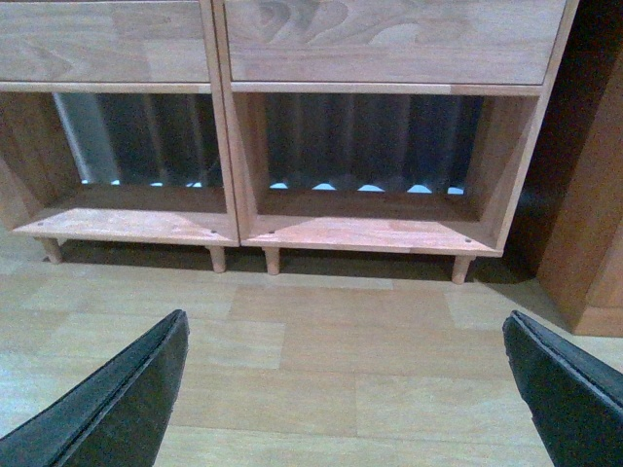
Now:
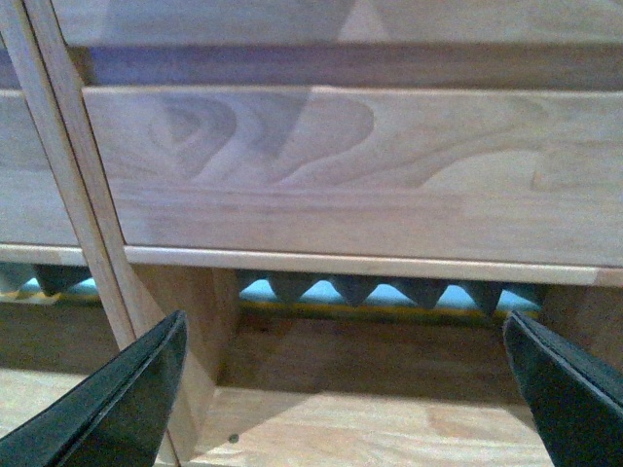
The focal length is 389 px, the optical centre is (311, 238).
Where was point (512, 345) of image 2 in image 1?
on the gripper
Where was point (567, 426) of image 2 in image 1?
on the gripper
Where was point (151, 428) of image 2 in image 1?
on the gripper
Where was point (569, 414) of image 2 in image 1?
on the gripper
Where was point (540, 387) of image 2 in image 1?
on the gripper
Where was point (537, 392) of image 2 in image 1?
on the gripper
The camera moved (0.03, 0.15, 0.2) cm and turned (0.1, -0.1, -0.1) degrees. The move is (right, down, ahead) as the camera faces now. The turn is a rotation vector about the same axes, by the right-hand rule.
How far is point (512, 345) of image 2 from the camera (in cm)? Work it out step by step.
Same point in image 1: it moves with the camera, so can't triangulate
Estimated depth: about 9.8 cm
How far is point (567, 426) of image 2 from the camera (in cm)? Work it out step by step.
Same point in image 1: it moves with the camera, so can't triangulate
Estimated depth: about 8.0 cm
